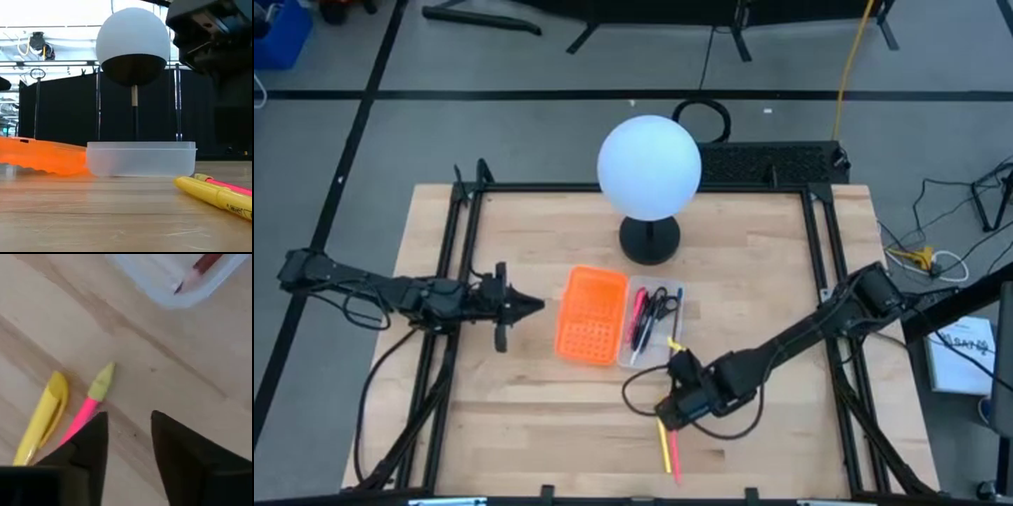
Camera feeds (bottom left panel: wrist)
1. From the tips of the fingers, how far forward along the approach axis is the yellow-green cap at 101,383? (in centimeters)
About 3.2 centimeters along the axis.
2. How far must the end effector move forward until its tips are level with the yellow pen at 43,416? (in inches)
That'd be 1.2 inches.
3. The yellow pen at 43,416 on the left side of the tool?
Yes
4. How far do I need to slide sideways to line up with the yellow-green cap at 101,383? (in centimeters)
1.4 centimeters left, more or less.
